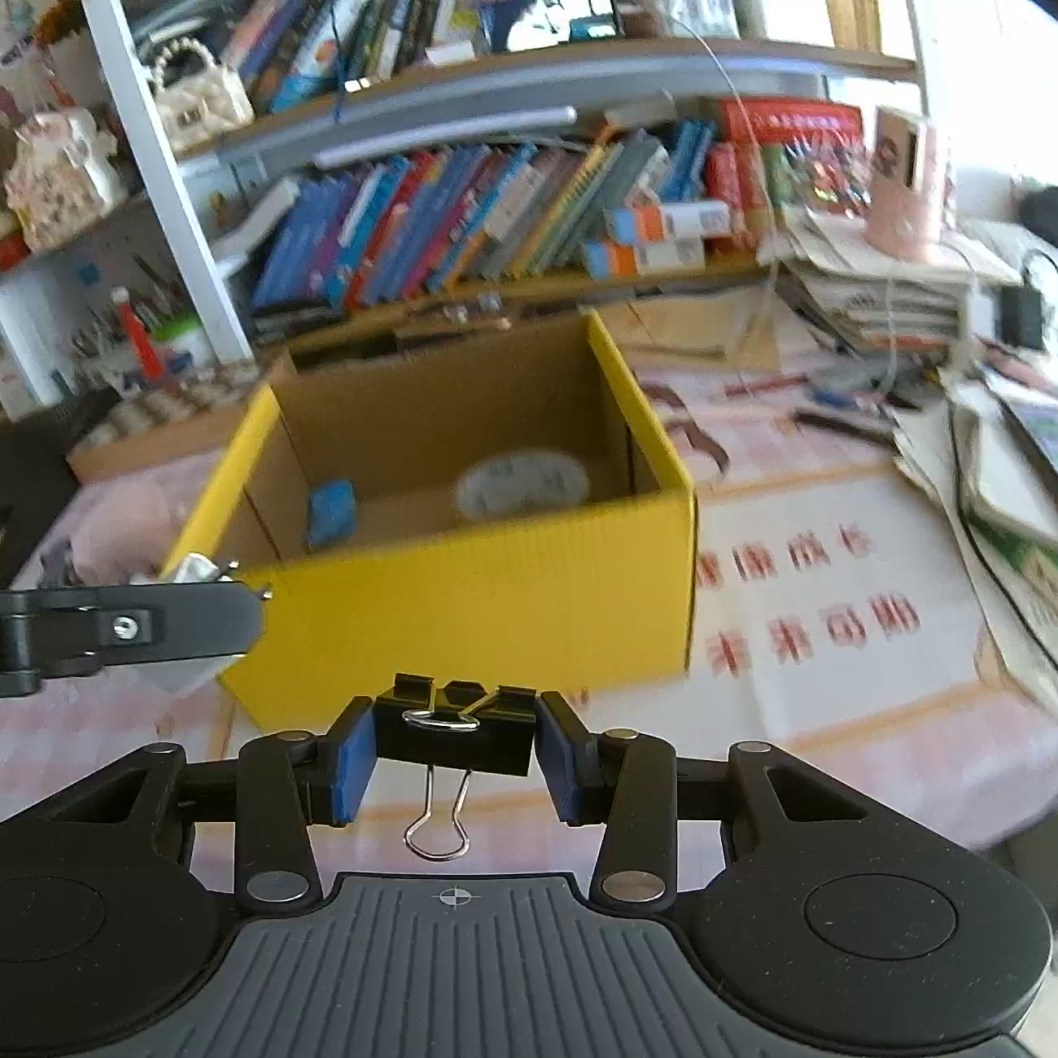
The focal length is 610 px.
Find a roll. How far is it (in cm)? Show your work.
Location: (522, 485)
Edges: (454, 494), (587, 472)
Size in pixels = sqrt((587 - 454)^2 + (494 - 472)^2) = 135 px
Physical size ≈ 8.4 cm
Depth = focal length * physical size / size in pixels = 610 * 8.4 / 135 = 38.0 cm
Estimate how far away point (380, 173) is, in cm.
62.8
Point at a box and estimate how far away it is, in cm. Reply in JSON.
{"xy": [481, 603], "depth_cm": 25.5}
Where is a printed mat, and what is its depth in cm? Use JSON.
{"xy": [806, 627], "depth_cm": 29.5}
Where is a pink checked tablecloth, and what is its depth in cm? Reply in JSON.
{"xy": [863, 733], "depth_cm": 24.1}
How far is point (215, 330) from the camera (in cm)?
68.5
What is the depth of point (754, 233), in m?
0.618
